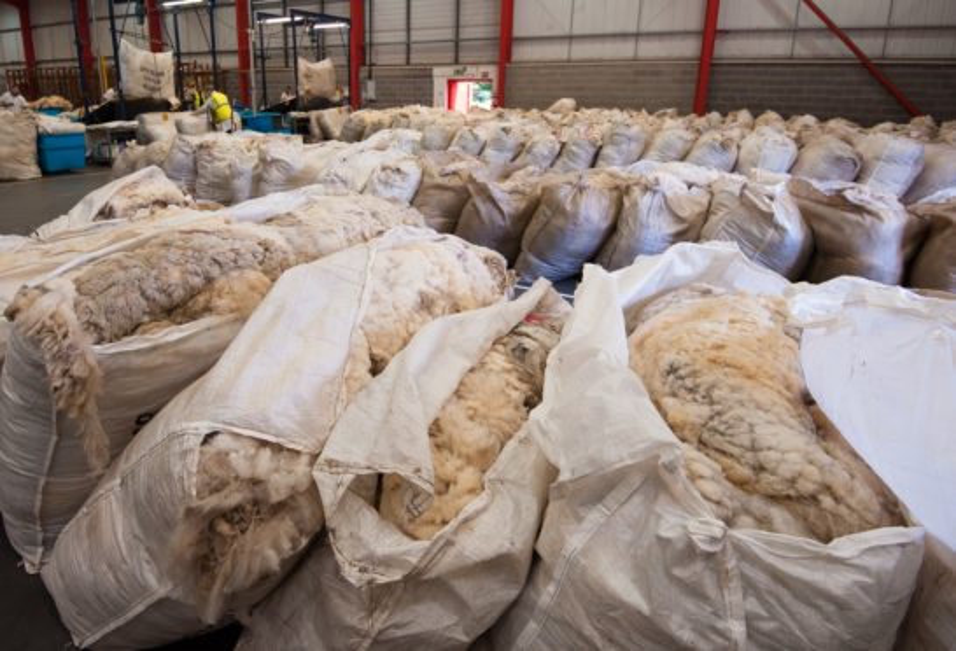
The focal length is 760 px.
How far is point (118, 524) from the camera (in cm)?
212.1
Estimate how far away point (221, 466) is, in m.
1.898
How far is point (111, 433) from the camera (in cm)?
234.9
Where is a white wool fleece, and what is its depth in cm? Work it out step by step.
Position in the image: (752, 415)
Edge pixels: (660, 300), (846, 534)
Apparent span = √((846 - 660)² + (534 - 300)²) = 299 px
Real span ≈ 80.0 cm
Distance from the camera = focal length × real span / apparent span = 760 × 80.0 / 299 = 203.3 cm
